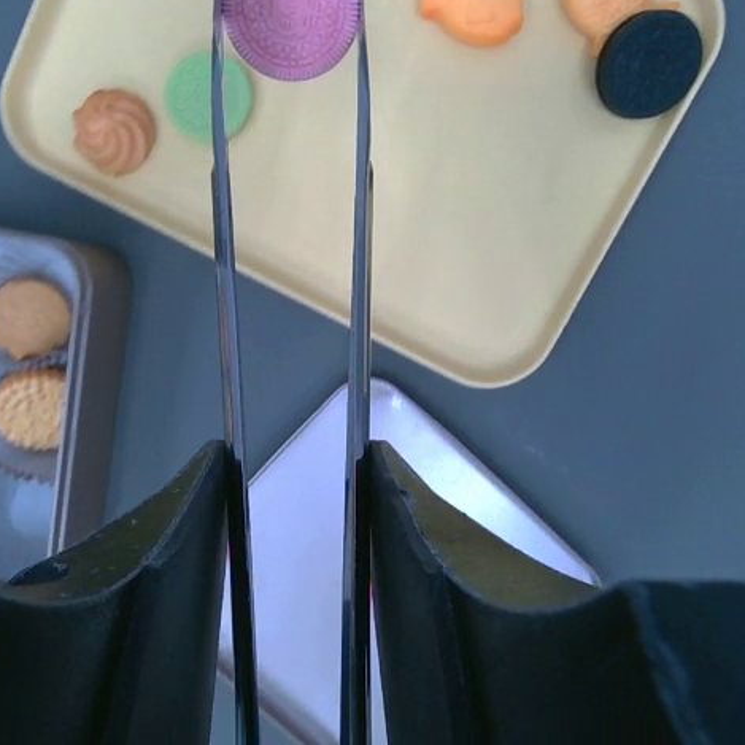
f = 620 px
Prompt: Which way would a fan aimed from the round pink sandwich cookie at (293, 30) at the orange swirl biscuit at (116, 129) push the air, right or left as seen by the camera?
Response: left

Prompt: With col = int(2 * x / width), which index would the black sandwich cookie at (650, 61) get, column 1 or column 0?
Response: column 1

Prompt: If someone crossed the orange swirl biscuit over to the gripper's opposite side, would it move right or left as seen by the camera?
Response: right

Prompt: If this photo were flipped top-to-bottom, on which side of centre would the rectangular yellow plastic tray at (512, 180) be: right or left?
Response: right

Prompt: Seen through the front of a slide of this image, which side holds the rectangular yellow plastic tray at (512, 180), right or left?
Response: right

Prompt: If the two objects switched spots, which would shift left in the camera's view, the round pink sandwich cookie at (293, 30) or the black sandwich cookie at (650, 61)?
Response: the black sandwich cookie

